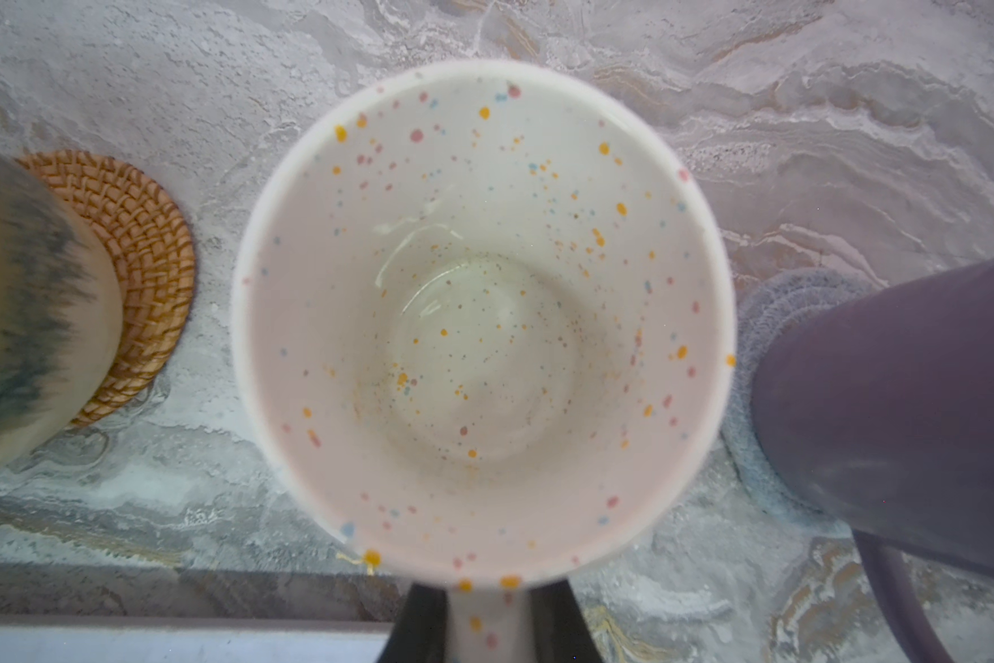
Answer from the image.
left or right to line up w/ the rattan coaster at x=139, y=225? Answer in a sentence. Measured against the claw, the rattan coaster lies left.
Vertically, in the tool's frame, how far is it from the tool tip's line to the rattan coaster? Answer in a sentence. To line the gripper up with the rattan coaster in its own frame, it must move 5.5 cm up.
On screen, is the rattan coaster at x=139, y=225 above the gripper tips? Yes.
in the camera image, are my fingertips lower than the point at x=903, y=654 No.
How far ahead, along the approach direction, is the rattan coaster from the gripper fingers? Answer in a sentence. Along the tool axis, the rattan coaster sits beyond the tool tip by 9.7 cm.
